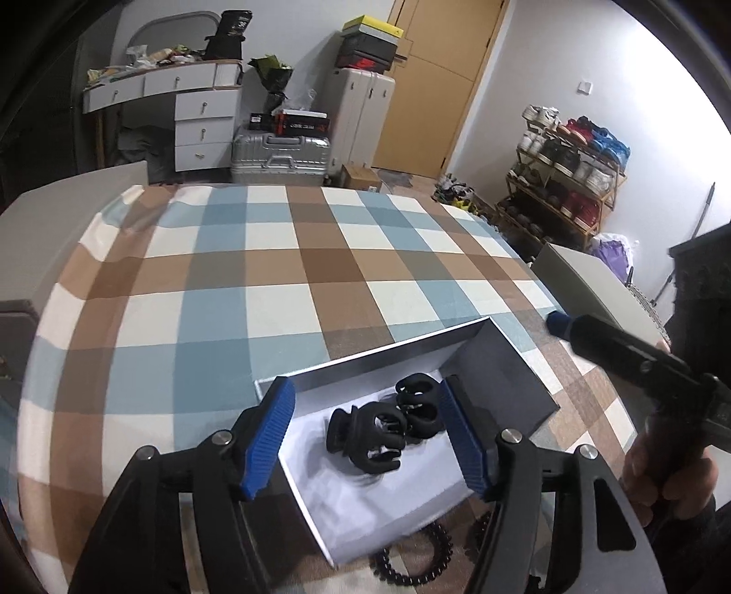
distance from camera to the surface at (395, 120) (m): 1.79
distance from camera to the surface at (367, 427) (m): 0.15
less depth (the surface at (275, 169) vs the surface at (491, 110)): surface at (275, 169)
lens-to-surface at (529, 257) distance (m): 1.41
depth to the surface at (209, 430) (m): 0.16
the surface at (324, 98) depth (m): 1.39
distance from the surface at (491, 110) to the surface at (529, 257) (m): 1.37
